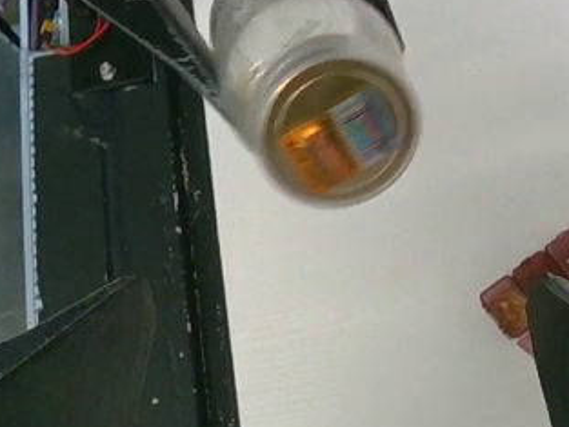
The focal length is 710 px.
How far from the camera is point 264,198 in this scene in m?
0.561

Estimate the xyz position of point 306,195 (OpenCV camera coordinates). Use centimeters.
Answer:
(0.5, -0.4, 17.3)

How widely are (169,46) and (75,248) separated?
0.395 metres

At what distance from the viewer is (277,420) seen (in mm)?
512

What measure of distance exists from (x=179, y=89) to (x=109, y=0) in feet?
1.354

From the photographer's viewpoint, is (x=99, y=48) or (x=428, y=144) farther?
(x=99, y=48)

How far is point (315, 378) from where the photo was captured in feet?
1.685

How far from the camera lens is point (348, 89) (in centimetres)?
16.1

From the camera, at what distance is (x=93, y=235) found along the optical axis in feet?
1.893

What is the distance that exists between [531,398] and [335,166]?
37.3 centimetres

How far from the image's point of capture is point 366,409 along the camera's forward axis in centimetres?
50.0

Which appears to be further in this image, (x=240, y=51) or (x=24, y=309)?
(x=24, y=309)

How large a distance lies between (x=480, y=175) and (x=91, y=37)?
13.78 inches

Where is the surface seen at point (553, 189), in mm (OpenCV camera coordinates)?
(200, -18, 515)

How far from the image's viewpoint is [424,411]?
491mm

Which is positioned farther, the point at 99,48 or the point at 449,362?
the point at 99,48

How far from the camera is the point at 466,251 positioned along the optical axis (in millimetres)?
515

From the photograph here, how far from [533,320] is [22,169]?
1.767ft

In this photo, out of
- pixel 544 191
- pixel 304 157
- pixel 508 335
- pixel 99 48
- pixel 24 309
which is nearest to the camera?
pixel 304 157

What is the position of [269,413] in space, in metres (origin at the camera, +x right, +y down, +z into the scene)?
(-0.010, 0.144, 0.515)

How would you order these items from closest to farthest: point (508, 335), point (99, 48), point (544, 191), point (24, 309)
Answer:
point (508, 335), point (544, 191), point (24, 309), point (99, 48)

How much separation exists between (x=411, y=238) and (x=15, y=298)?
313 millimetres

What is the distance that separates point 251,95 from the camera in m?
0.166
